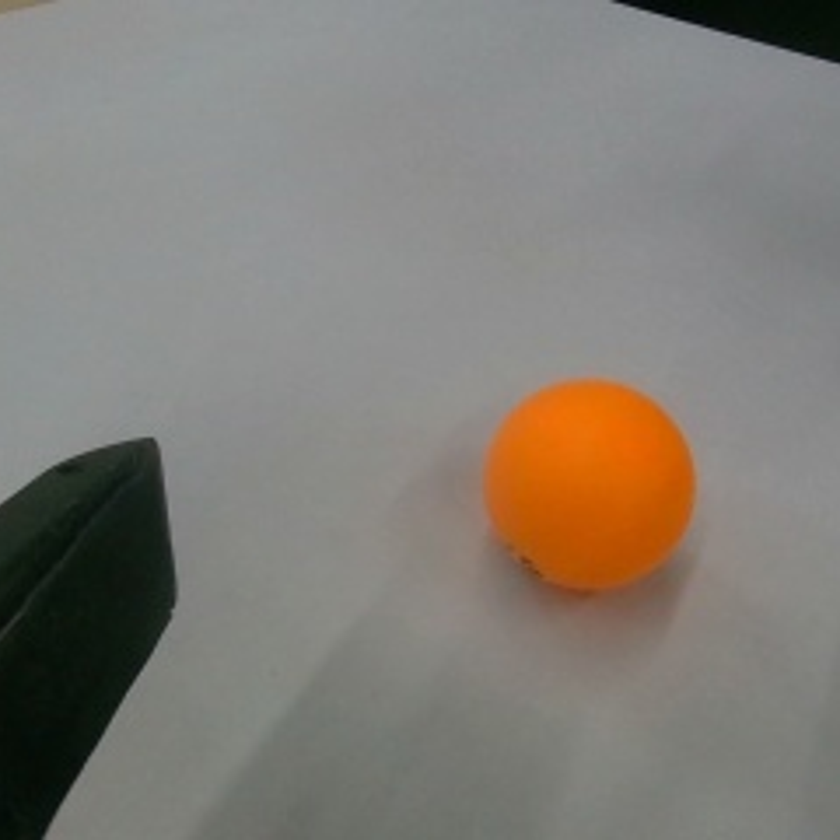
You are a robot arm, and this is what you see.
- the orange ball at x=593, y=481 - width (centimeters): 3.7
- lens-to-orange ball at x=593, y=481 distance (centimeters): 13.1
